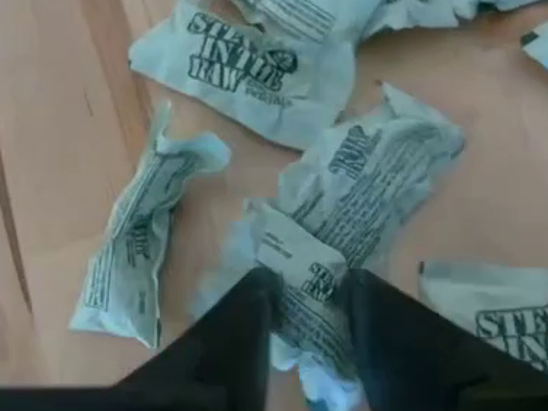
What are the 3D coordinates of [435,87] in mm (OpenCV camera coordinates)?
(41, -30, 121)

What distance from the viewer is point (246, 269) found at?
0.360 feet

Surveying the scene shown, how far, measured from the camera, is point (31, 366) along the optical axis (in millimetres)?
112

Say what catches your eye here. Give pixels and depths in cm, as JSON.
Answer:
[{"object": "crumpled packet", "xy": [308, 283], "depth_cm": 10.1}]

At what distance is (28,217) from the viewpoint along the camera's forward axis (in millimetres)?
121

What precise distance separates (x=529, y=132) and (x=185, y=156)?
84 millimetres

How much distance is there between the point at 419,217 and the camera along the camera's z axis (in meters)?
0.114

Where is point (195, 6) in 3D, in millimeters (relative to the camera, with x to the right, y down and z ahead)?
(-21, -52, 124)

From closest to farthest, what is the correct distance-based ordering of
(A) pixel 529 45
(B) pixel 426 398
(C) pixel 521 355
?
(B) pixel 426 398, (C) pixel 521 355, (A) pixel 529 45

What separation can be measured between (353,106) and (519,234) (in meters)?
0.050

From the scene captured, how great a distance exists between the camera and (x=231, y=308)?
0.272 ft

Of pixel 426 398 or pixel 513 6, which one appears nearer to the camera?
pixel 426 398

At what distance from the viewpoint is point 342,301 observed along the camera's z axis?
101 mm

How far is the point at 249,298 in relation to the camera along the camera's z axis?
0.088 meters

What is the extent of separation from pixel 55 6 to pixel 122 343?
9.8cm

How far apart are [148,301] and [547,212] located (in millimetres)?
96

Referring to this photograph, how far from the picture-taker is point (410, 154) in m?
0.110

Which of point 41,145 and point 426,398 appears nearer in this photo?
point 426,398
